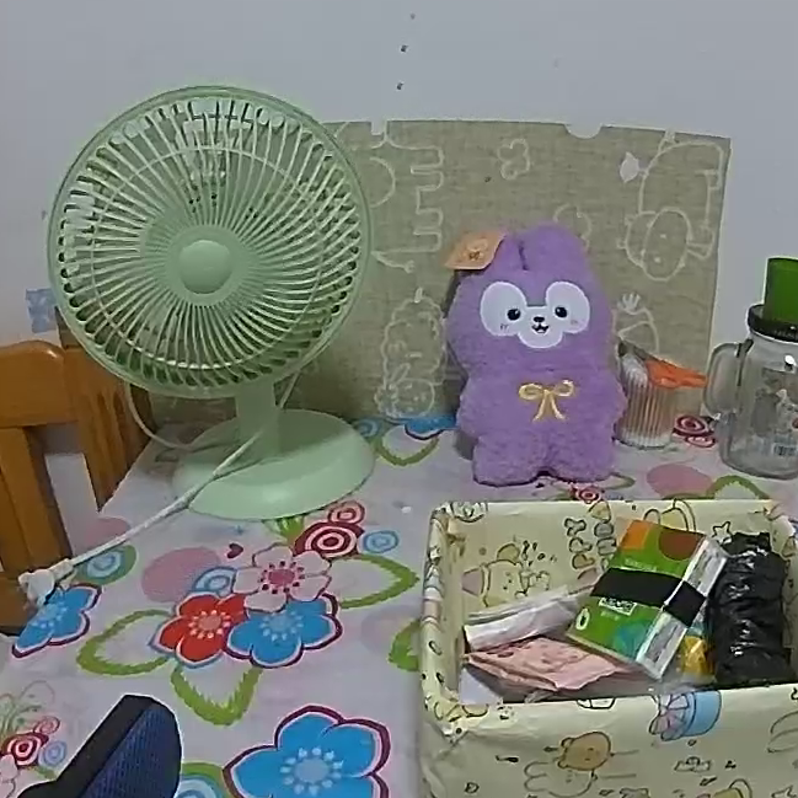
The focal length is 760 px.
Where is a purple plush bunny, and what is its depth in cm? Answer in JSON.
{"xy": [530, 317], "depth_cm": 60.9}
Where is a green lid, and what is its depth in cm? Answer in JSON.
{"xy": [797, 284], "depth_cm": 56.9}
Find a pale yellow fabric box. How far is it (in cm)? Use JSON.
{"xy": [639, 762], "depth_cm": 28.6}
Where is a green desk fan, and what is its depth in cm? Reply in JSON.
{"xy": [209, 229], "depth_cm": 42.3}
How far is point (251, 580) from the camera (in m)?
0.50
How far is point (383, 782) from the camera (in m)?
0.36
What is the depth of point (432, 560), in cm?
36.1
